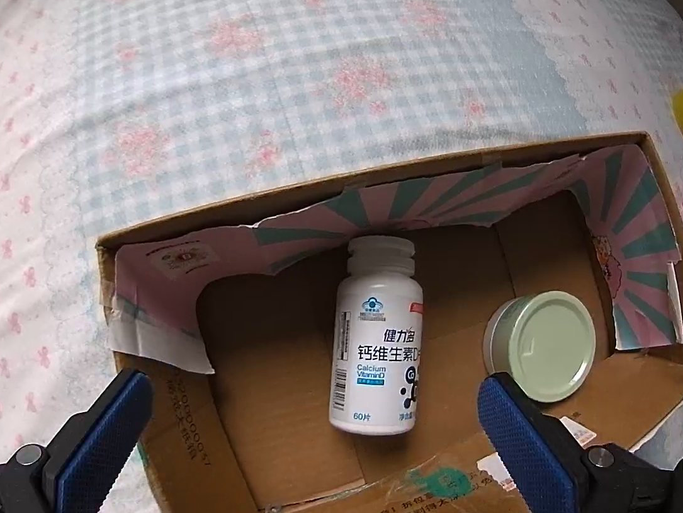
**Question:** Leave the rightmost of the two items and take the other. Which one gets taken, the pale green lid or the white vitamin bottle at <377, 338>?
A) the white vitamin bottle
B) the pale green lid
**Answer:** A

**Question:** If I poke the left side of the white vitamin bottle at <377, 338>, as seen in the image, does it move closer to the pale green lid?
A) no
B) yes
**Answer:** B

